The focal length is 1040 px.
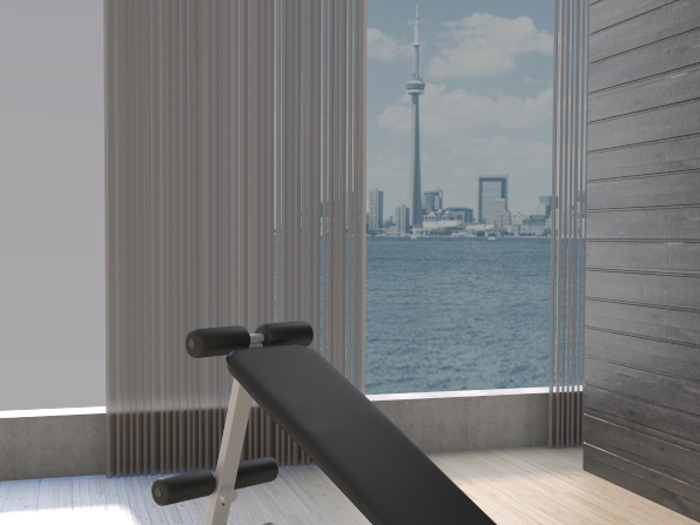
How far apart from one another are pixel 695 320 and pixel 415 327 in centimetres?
3092

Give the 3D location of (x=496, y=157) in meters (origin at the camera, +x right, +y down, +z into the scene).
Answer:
(4.75, -3.40, 33.65)

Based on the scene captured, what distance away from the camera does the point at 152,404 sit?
447cm

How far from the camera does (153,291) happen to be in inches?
176

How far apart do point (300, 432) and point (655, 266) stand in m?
1.80

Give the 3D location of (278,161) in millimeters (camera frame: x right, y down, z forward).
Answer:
(-305, -437, 4578)

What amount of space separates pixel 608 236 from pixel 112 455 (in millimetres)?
2268

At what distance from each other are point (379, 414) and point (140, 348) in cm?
178

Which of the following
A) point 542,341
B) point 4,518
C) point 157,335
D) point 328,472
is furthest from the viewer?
point 542,341

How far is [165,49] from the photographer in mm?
4451

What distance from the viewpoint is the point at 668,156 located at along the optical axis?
3.83 meters

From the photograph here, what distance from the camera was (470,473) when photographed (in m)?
4.44

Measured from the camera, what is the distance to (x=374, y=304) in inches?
1372

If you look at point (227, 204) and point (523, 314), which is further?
point (523, 314)

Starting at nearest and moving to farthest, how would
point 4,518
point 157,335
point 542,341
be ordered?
point 4,518 < point 157,335 < point 542,341

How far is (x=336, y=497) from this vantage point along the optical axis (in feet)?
13.3

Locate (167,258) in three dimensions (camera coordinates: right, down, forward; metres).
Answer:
(-0.76, -0.01, 4.47)

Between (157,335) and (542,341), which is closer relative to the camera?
(157,335)

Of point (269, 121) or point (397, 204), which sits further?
point (397, 204)

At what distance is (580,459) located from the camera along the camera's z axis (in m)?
4.70

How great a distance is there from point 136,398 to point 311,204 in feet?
3.66

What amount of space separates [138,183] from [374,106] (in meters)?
30.7

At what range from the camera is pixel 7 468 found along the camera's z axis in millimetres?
4405
